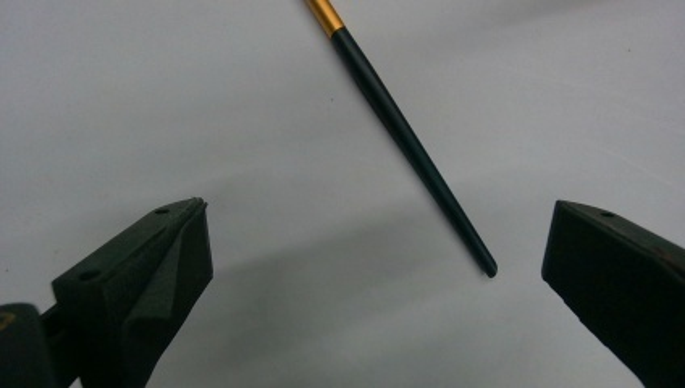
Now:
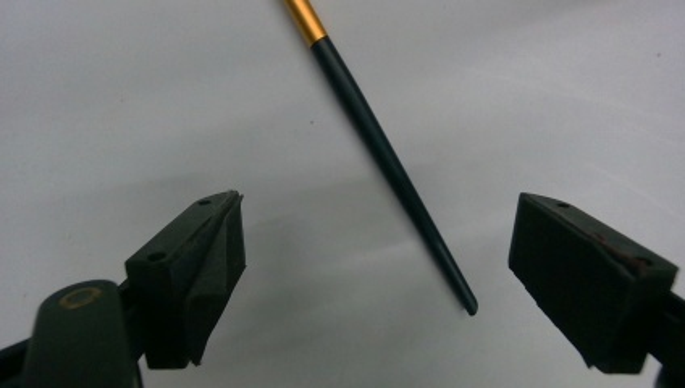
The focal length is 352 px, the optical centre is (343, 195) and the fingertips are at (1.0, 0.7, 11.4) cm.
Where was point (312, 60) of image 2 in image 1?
[331, 49]
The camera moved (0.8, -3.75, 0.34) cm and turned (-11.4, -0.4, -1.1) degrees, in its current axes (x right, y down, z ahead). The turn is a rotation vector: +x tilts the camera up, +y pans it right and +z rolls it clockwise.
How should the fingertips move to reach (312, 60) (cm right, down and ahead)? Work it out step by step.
Match in image 1: (331, 49)
Lens distortion: small
With the camera's turn undone = (331, 49) rotated by (11.4, 0.4, 1.1) degrees = (336, -42)
Parallax in y = -42 - 60 = -102 px
Pixels from centre = -42 - 195 = -237 px
Depth = (focal length * move down - pixels from centre * move ahead) / parallax = (352 * (-3.75) - (-237) * 0.34) / (-102) = (-1320 - (-80.58)) / (-102) = -1239.42 / (-102) = 12.2 cm
Right of the camera = (x - centre x) * depth / focal length = (312 - 343) * 12.2 / 352 = -1.1 cm
Down from the camera = (y - centre y) * depth / focal length = (60 - 195) * 12.2 / 352 = -4.7 cm
Offset = (right, down, depth) - fingertips = (-1.1, -4.7, 12.2) - (1.0, 0.7, 11.4) = (-2.1, -5.4, 0.8) cm
Between the fingers? no
